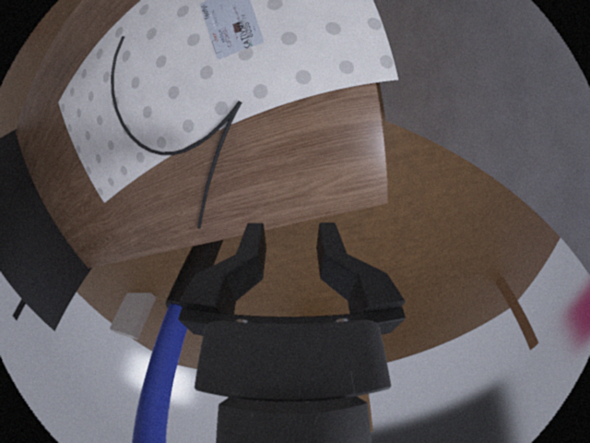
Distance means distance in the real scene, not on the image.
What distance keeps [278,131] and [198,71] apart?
121 millimetres

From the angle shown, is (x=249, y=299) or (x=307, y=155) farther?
(x=249, y=299)

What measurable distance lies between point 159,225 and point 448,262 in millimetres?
1789

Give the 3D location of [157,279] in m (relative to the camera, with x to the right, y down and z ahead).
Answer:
(-1.180, 0.493, 1.397)

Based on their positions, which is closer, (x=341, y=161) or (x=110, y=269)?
(x=341, y=161)

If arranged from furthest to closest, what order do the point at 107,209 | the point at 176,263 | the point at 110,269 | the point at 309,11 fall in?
the point at 110,269
the point at 176,263
the point at 107,209
the point at 309,11

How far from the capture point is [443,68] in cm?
26.7

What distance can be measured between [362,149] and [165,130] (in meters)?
0.249

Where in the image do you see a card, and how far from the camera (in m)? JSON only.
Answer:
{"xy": [230, 26], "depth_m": 0.134}

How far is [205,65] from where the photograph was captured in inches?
6.32

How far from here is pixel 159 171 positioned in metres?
0.235

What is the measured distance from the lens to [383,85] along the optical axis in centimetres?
61.2

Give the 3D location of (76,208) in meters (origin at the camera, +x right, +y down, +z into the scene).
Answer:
(-0.500, -0.031, 0.265)

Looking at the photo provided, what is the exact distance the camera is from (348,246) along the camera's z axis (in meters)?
1.141

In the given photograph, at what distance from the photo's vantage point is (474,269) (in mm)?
1365

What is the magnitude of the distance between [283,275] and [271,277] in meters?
0.084

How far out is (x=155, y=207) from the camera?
0.269 m

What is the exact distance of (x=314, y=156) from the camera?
0.752ft
